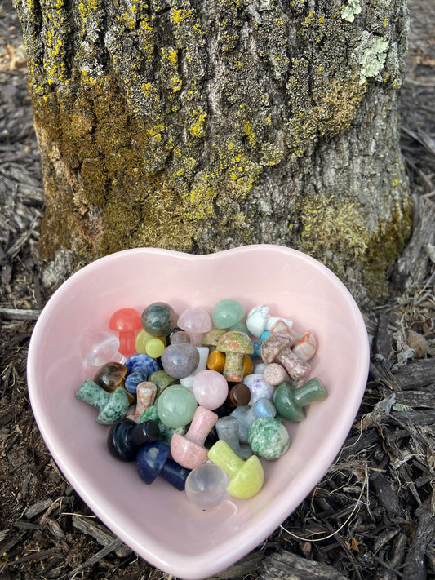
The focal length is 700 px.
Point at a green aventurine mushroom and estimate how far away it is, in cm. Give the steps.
Position in the image: (297, 398)
Opposite edges: (277, 408), (324, 387)
Size in pixels = sqrt((324 - 277)**2 + (408 - 387)**2) = 51 px
Physical size ~ 2.0 cm
Distance from the camera = focal length * physical size / size in pixels = 700 * 2.0 / 51 = 27.5 cm
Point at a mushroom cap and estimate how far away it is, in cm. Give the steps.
Position in the image: (151, 460)
Opposite edges: (142, 480), (161, 441)
Size in pixels = sqrt((161 - 142)**2 + (480 - 441)**2) = 43 px
Physical size ~ 1.6 cm
Distance from the camera = focal length * physical size / size in pixels = 700 * 1.6 / 43 = 26.0 cm
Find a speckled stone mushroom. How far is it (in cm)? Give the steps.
Position in the image: (234, 353)
Opposite edges: (233, 382), (236, 330)
Size in pixels = sqrt((236 - 233)**2 + (382 - 330)**2) = 52 px
Physical size ~ 2.1 cm
Distance from the camera = focal length * physical size / size in pixels = 700 * 2.1 / 52 = 28.3 cm
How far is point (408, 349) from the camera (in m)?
0.312
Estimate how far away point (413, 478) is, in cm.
27.6
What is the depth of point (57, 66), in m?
0.285
